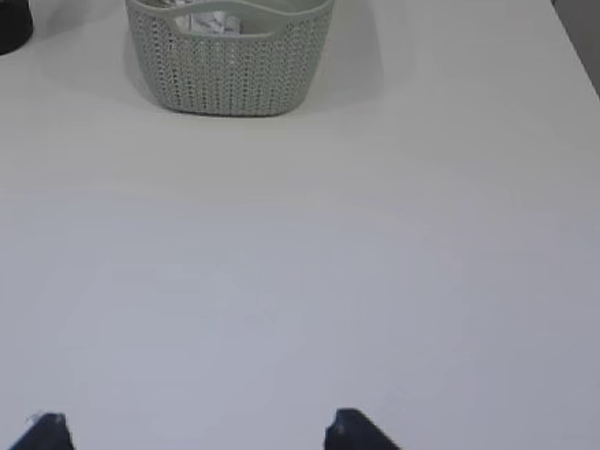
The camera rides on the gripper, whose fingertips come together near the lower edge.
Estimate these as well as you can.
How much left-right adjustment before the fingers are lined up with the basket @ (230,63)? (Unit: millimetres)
32 millimetres to the right
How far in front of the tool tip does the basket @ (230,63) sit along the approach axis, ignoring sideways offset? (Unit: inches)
approximately 15.7 inches
